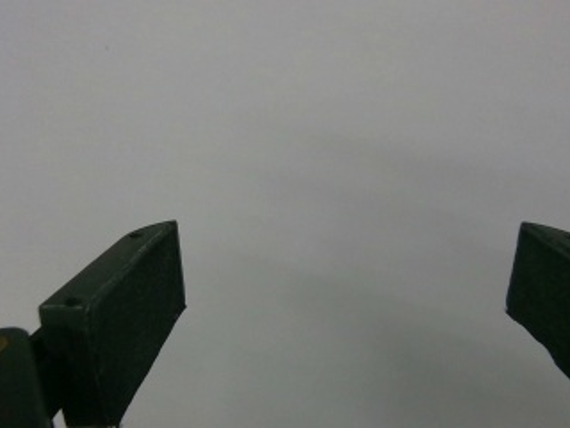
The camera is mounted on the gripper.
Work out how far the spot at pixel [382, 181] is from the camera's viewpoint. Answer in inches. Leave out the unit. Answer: 6.5
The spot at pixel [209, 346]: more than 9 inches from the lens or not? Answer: no
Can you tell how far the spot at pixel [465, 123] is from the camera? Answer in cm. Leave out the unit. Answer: 17.9
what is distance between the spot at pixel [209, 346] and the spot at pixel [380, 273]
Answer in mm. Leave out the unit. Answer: 66
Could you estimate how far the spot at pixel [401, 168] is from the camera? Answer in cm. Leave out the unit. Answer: 16.7
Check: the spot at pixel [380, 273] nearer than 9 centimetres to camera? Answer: no
